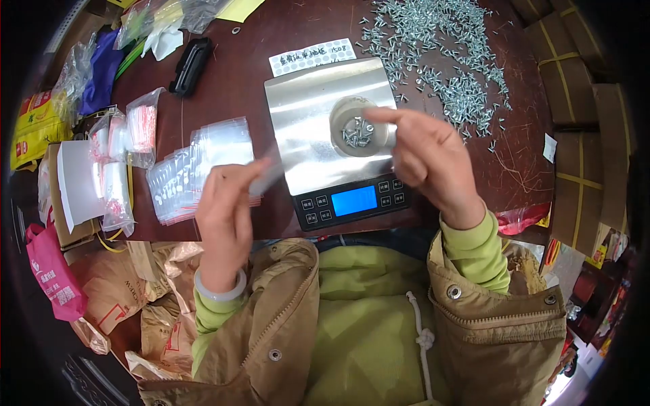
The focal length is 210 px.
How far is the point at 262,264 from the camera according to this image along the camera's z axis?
377mm

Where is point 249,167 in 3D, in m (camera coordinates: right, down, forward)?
(-0.067, -0.030, 0.174)

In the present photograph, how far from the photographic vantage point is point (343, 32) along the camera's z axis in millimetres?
246

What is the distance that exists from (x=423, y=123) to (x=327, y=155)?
0.131 metres

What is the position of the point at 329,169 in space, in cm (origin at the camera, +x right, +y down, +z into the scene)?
(0.5, -4.0, 25.8)

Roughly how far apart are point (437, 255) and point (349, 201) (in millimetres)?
136

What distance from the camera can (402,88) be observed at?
261mm

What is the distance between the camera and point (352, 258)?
0.995 feet

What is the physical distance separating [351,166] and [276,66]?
0.626 feet

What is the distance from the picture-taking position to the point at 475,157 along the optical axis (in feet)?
0.912

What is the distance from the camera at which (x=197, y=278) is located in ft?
0.681

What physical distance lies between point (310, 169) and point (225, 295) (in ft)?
0.630

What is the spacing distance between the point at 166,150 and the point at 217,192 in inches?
9.71

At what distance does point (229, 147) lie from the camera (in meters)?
0.274

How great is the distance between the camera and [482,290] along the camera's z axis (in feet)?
0.476

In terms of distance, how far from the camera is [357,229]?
30.4cm

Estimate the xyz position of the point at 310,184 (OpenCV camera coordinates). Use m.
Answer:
(-0.019, -0.022, 0.263)
